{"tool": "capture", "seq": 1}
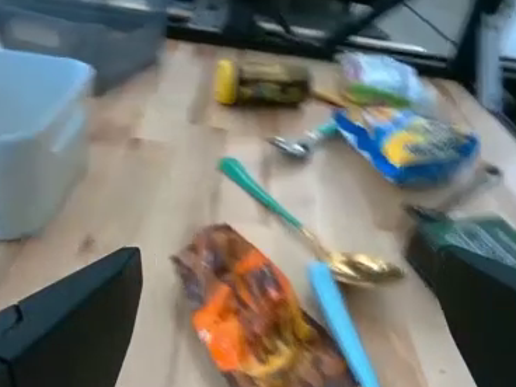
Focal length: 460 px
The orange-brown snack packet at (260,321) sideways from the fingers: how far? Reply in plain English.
Roughly 0.5 cm to the left for the orange-brown snack packet at (260,321).
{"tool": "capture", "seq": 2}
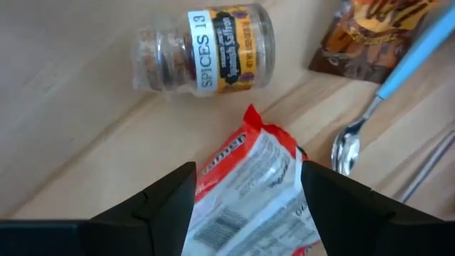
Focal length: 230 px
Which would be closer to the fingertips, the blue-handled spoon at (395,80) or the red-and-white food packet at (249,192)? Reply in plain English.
The red-and-white food packet — that one's closer.
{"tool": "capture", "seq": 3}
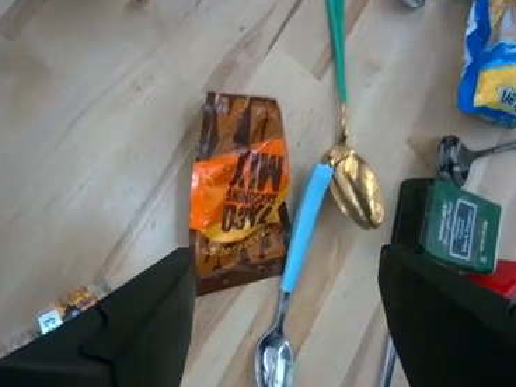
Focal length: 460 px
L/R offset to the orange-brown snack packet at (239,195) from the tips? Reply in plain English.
1.7 cm to the left, roughly.
